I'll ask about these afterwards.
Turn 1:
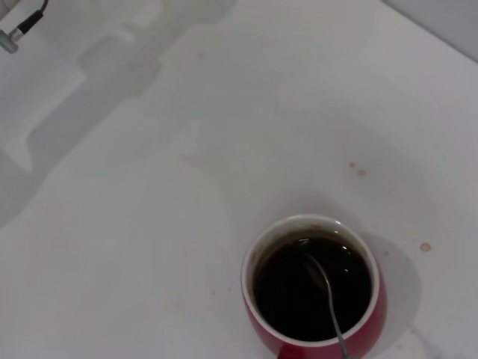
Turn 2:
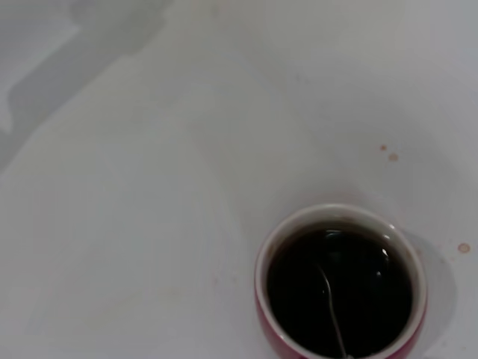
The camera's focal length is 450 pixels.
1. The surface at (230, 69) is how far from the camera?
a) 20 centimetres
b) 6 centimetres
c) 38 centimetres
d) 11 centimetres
c)
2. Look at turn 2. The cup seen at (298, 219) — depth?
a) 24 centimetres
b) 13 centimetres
a)
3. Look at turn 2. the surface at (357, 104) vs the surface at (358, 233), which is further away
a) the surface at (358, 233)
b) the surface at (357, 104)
b)
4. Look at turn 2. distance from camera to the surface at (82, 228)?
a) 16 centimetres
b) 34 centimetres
b)
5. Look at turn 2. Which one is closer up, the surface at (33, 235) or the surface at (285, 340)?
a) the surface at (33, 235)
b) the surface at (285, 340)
b)
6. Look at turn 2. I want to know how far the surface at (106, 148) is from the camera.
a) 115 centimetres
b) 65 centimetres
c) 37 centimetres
c)
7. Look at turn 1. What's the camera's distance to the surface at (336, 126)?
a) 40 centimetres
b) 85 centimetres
a)
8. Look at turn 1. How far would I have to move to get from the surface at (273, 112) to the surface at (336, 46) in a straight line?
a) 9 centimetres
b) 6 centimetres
a)
